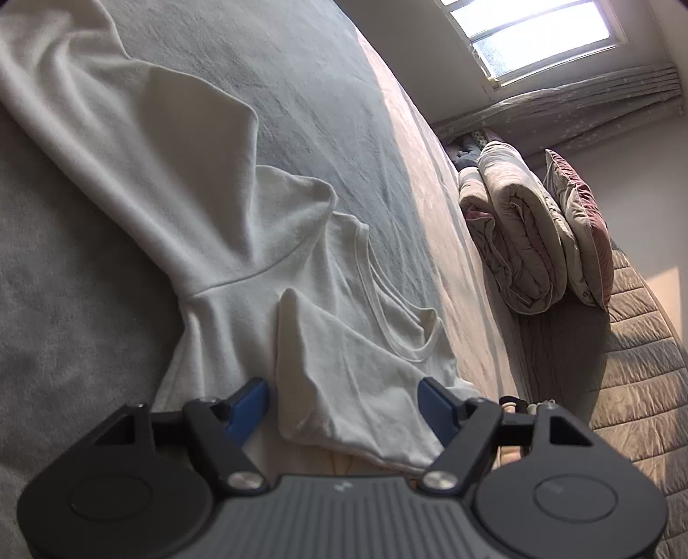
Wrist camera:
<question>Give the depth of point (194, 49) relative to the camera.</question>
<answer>20.3 cm</answer>
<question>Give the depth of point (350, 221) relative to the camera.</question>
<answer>27.8 cm</answer>
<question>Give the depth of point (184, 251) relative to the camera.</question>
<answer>13.5 cm</answer>
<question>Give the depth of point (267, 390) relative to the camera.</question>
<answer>14.0 cm</answer>
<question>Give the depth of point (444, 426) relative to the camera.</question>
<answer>11.3 cm</answer>
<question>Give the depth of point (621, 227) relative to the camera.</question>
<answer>129.9 cm</answer>
